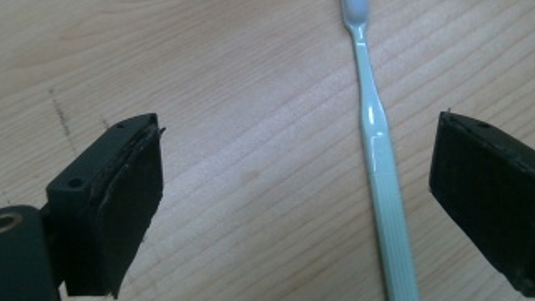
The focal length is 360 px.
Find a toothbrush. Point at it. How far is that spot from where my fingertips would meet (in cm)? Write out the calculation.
Where the fingertips would meet: at (288, 137), depth ≈ 11.4 cm
Toothbrush: at (374, 138), depth ≈ 17.2 cm
Ahead = object depth - fingertip depth = 17.2 - 11.4 = 5.8 cm
Right of the fingertips ≈ 4.6 cm
Down from the fingertips ≈ 0.5 cm
Total distance = sqrt(ahead^2 + right^2 + down^2) = sqrt(5.8^2 + 4.6^2 + 0.5^2) = 7.4 cm
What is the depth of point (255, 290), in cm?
16.6
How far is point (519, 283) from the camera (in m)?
0.071
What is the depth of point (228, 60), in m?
0.192
